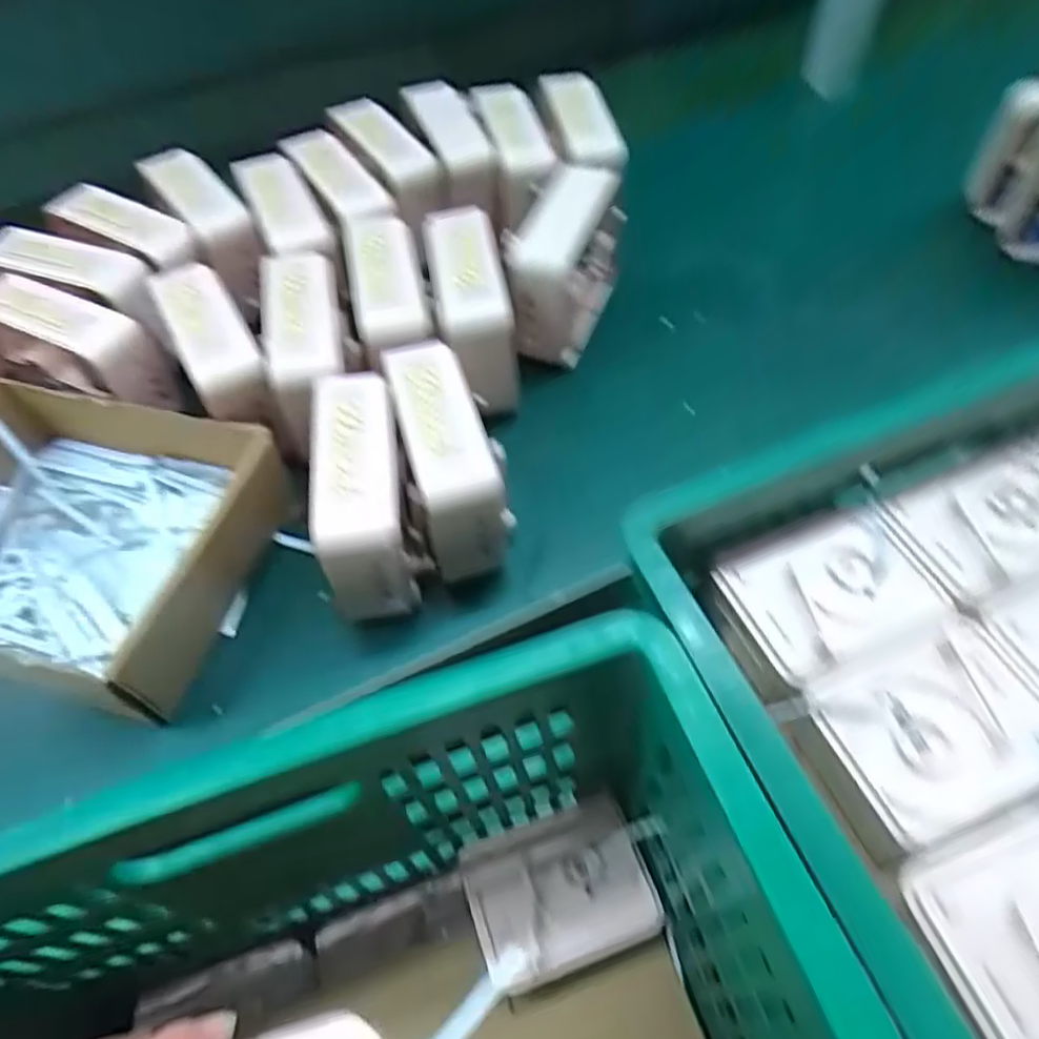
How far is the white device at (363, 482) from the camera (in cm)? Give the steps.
Opposite edges: (335, 375), (371, 620)
True span ~ 15.2 cm
Span in the image = sqrt((371 - 335)**2 + (620 - 375)**2) = 248 px
Focal length ~ 720 px
Distance from the camera = focal length * true span / span in the image = 720 * 15.2 / 248 = 44.1 cm
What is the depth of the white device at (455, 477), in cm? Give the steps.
Opposite edges: (421, 343), (484, 576)
True span ~ 15.2 cm
Span in the image = sqrt((484 - 421)**2 + (576 - 343)**2) = 241 px
Distance from the camera = focal length * true span / span in the image = 720 * 15.2 / 241 = 45.4 cm
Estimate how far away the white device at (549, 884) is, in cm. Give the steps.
Opposite edges: (474, 930), (642, 859)
True span ~ 12.8 cm
Span in the image = sqrt((642 - 474)**2 + (930 - 859)**2) = 182 px
Distance from the camera = focal length * true span / span in the image = 720 * 12.8 / 182 = 50.6 cm
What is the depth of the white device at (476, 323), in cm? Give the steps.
Opposite edges: (451, 208), (496, 415)
True span ~ 15.3 cm
Span in the image = sqrt((496 - 451)**2 + (415 - 208)**2) = 212 px
Distance from the camera = focal length * true span / span in the image = 720 * 15.3 / 212 = 52.0 cm
